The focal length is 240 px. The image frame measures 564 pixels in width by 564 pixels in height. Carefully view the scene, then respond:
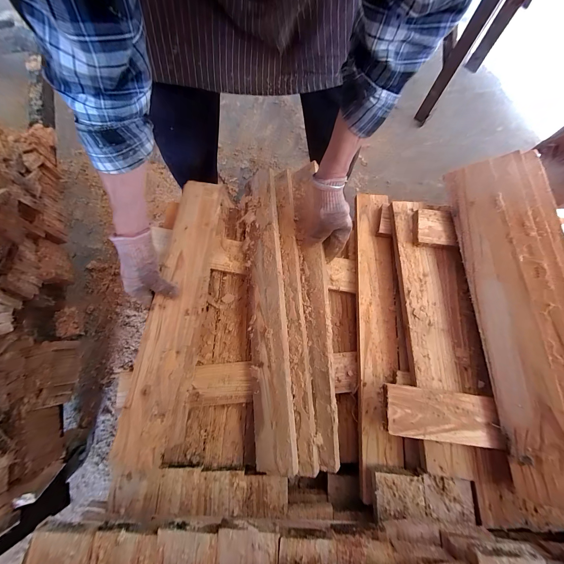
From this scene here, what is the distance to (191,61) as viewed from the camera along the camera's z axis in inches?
16.86

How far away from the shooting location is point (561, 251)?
0.384 meters

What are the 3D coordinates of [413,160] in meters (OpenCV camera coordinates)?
(0.550, -0.506, 0.988)

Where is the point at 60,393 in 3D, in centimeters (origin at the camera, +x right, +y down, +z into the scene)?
(-53.2, 26.9, 57.0)

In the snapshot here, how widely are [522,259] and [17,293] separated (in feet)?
3.259

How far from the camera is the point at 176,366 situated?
40.0 centimetres

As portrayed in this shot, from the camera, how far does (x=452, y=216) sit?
452 millimetres

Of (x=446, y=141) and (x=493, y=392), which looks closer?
(x=493, y=392)

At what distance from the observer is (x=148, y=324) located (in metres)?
0.415

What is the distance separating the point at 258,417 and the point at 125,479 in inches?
9.48

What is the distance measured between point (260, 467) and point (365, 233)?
1.578 ft

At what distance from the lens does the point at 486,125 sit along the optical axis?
104.6 centimetres

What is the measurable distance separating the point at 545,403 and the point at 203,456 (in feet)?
1.780

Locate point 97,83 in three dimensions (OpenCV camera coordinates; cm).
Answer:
(-18.5, -19.9, 23.7)

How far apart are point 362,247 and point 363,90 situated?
0.273 m

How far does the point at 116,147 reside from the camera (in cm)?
30.4

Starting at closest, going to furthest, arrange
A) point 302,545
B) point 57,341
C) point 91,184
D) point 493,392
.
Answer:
point 302,545, point 493,392, point 57,341, point 91,184

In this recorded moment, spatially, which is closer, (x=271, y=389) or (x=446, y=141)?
(x=271, y=389)

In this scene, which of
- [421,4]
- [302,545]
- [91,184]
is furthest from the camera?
[91,184]

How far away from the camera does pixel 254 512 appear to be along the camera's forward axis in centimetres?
38.9

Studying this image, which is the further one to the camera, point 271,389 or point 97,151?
point 271,389

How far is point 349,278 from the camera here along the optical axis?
0.505 meters

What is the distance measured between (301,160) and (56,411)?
43.73 inches
